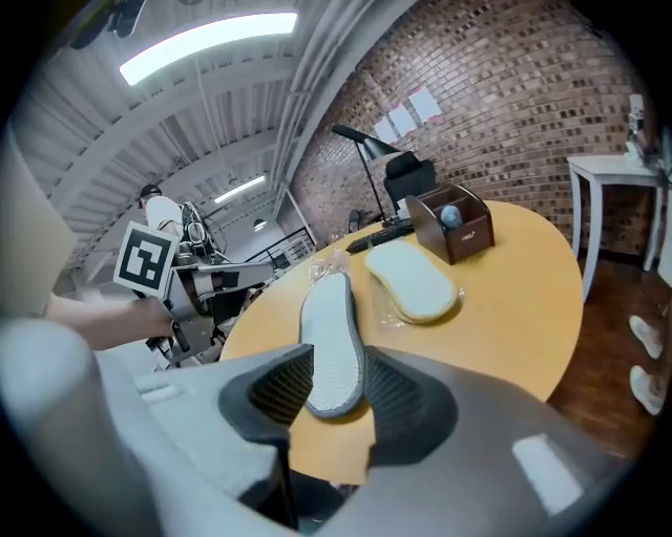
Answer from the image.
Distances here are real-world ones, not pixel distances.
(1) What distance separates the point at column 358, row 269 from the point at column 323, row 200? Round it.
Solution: 337 centimetres
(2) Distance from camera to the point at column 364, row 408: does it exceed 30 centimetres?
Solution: No
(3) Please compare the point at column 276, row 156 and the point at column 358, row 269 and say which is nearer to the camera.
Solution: The point at column 358, row 269
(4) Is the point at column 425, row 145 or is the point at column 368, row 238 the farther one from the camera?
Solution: The point at column 425, row 145
